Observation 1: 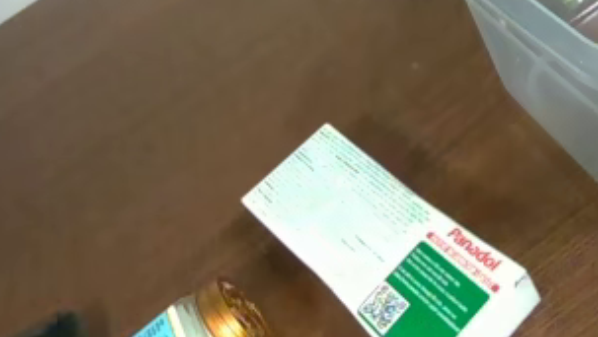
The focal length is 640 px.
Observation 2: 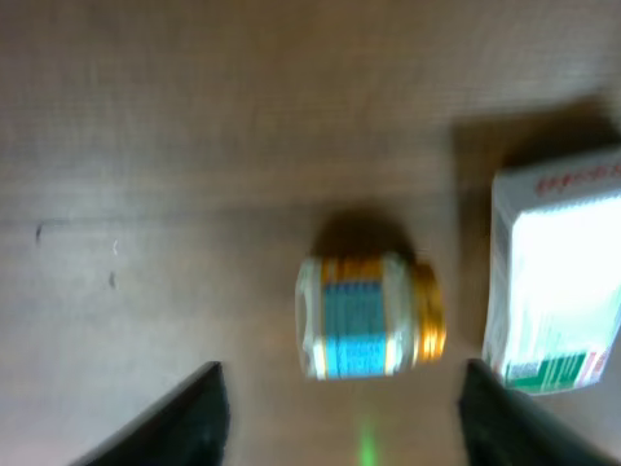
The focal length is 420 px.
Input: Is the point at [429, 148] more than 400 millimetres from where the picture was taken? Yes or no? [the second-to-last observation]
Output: no
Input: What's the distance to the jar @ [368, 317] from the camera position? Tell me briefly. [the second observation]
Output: 143 millimetres.
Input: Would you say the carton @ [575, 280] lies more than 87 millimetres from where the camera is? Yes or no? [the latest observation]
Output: yes
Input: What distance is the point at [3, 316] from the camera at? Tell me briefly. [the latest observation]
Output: Somewhere near 193 millimetres.
